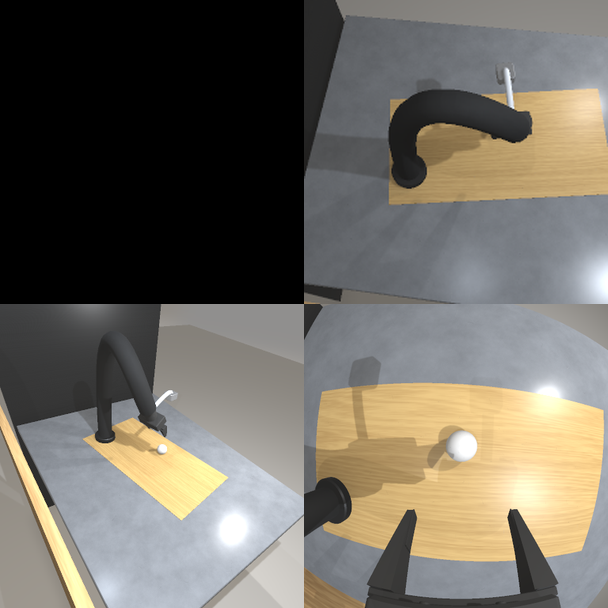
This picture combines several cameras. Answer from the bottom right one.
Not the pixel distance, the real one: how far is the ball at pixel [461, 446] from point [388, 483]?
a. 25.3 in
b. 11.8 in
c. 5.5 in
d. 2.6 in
c

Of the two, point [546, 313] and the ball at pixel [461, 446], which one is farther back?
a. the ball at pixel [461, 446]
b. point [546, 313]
b

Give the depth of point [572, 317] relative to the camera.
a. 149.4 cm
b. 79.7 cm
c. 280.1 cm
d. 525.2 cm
b

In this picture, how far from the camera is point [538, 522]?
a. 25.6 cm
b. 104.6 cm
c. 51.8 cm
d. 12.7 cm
a

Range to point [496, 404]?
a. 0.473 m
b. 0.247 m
b

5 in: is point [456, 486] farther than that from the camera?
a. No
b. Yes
b

